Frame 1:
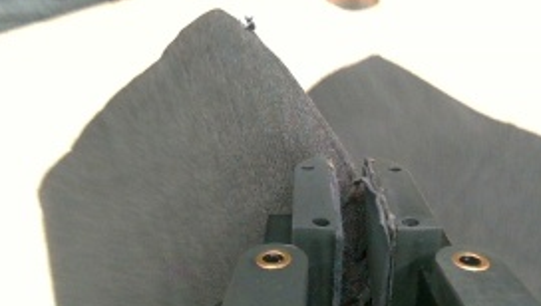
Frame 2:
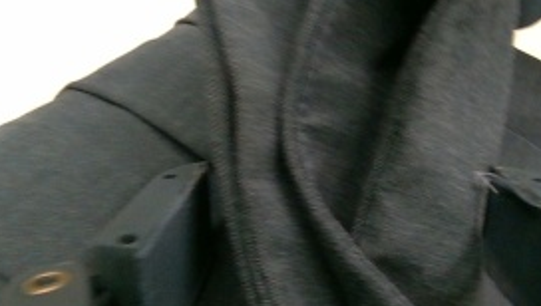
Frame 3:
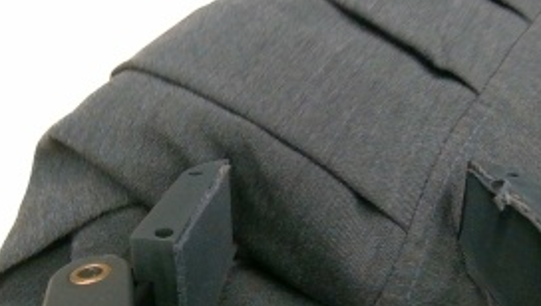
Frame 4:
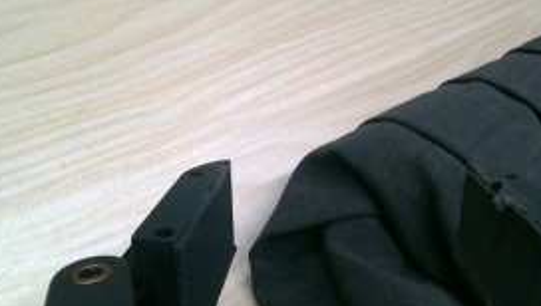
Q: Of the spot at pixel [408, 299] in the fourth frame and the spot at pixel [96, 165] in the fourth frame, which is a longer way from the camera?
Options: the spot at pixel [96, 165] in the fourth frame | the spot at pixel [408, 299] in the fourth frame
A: the spot at pixel [96, 165] in the fourth frame
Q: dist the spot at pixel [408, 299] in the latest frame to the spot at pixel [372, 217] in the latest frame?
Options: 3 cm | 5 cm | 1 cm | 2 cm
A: 3 cm
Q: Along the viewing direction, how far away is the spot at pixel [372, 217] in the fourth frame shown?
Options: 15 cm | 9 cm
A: 15 cm
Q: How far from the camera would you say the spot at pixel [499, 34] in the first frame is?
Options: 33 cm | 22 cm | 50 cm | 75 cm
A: 33 cm
